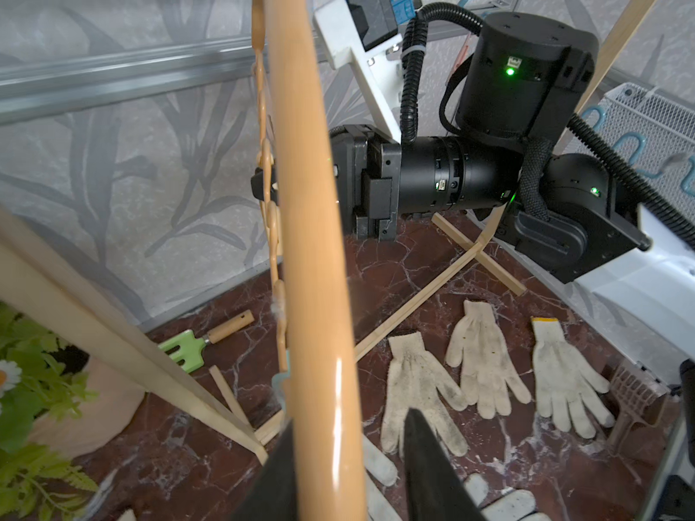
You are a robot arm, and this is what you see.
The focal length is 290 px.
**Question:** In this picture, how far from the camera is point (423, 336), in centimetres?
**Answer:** 58.5 centimetres, roughly.

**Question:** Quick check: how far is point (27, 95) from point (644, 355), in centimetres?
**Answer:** Around 106.0 centimetres.

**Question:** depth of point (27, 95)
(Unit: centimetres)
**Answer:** Somewhere near 26.1 centimetres.

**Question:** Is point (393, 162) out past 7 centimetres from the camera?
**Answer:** Yes.

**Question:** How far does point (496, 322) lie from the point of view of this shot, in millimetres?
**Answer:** 618 millimetres.

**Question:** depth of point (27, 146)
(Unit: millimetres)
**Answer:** It's roughly 311 millimetres from the lens.

